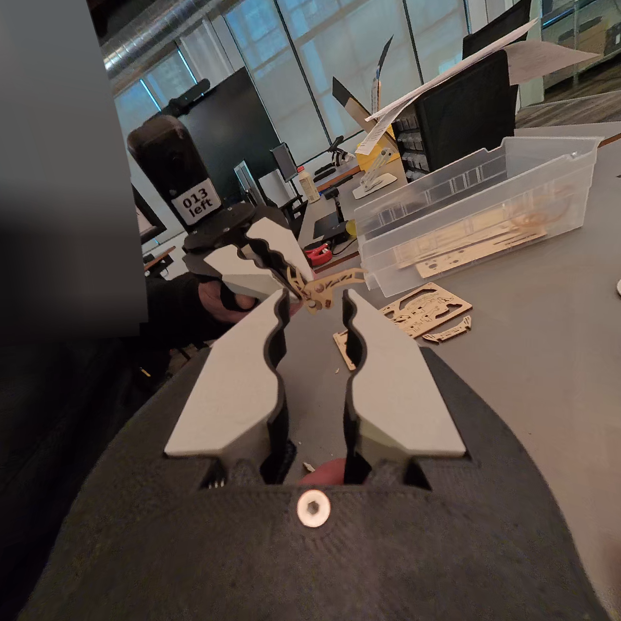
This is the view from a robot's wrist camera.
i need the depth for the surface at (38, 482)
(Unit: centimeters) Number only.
18.5
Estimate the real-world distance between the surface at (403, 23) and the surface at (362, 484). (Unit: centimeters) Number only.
554.1
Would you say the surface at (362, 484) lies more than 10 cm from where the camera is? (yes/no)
yes
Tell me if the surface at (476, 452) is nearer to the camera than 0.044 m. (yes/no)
no
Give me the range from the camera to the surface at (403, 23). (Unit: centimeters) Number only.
382.4
